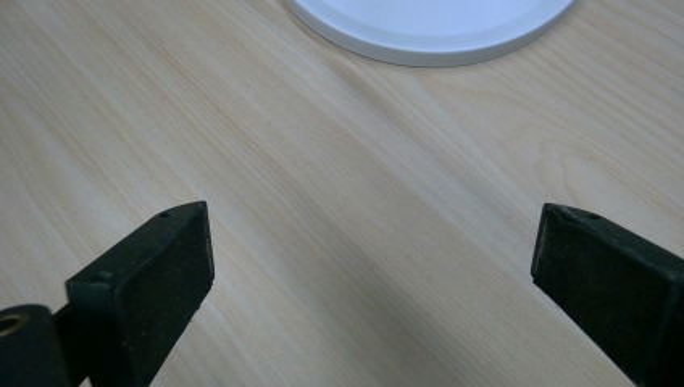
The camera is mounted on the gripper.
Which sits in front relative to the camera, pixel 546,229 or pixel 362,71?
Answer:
It's pixel 546,229.
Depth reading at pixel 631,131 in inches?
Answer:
Approximately 7.3 inches.
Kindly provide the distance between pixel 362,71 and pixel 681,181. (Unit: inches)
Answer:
About 6.9 inches, straight-line.
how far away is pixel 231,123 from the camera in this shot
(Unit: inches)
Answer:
It's roughly 7.6 inches from the lens.
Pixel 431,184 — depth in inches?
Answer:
I'd say 7.1 inches.
